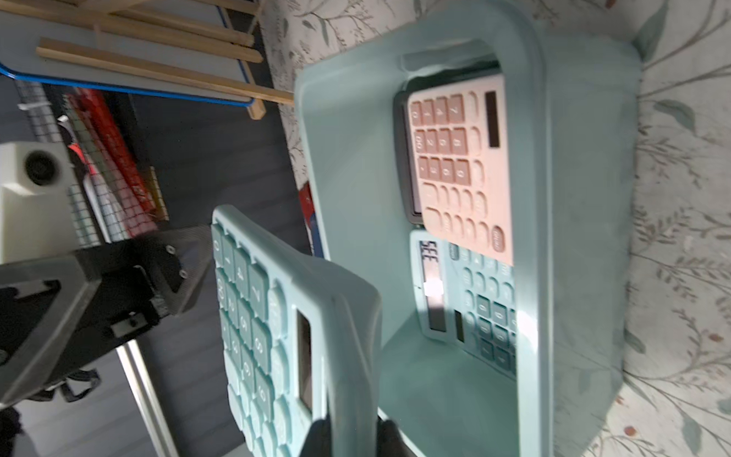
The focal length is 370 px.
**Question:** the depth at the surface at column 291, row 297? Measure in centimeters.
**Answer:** 11 centimeters

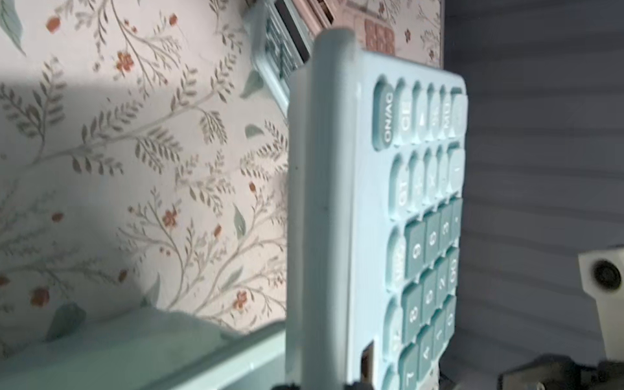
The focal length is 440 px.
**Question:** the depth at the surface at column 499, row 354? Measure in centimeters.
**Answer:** 76 centimeters

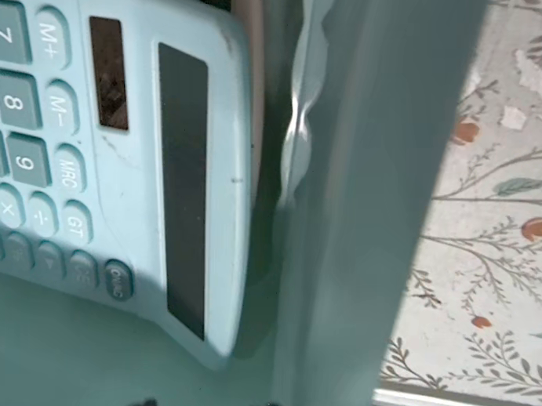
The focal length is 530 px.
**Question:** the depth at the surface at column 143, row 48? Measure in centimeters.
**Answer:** 14 centimeters

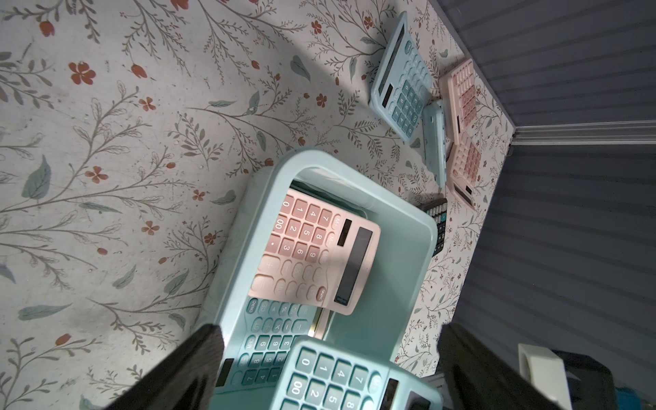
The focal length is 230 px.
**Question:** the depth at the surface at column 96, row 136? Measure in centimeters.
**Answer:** 20 centimeters

